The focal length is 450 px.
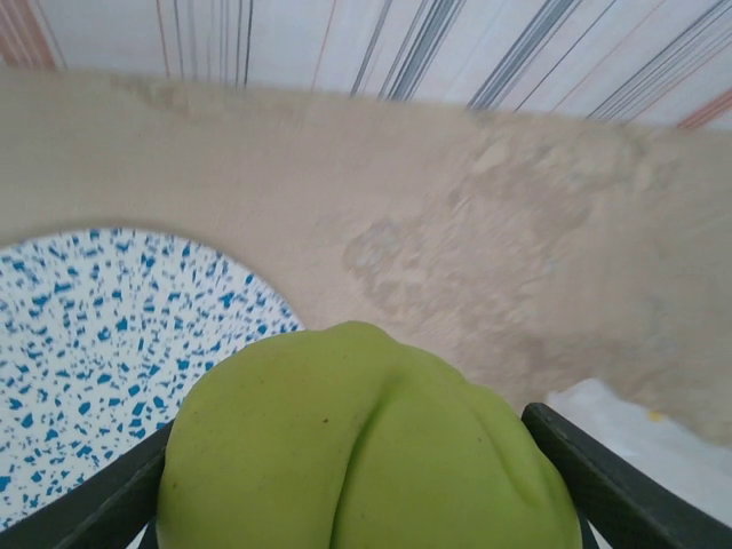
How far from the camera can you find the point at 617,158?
44.0 cm

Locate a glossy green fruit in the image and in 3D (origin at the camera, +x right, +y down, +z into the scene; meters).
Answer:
(366, 446), at (0.001, 0.027, 0.067)

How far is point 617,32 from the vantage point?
0.342 metres

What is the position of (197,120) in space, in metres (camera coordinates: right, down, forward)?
(-0.119, -0.110, 0.322)

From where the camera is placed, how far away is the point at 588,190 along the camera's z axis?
1.361 ft

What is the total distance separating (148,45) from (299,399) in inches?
12.40

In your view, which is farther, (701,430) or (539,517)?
(701,430)

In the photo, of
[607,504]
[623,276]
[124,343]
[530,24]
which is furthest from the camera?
[623,276]

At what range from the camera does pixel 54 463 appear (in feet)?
0.760

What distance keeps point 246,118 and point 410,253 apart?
160 millimetres

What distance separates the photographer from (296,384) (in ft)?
0.236

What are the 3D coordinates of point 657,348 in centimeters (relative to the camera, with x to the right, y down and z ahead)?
(25.6, 6.6, 38.1)

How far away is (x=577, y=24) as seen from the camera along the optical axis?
1.082ft

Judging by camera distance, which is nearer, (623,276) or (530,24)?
(530,24)

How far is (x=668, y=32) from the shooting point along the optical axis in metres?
0.350

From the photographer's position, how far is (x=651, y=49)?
0.366 m

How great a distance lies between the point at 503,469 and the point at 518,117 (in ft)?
1.338

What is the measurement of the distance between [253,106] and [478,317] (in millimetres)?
235
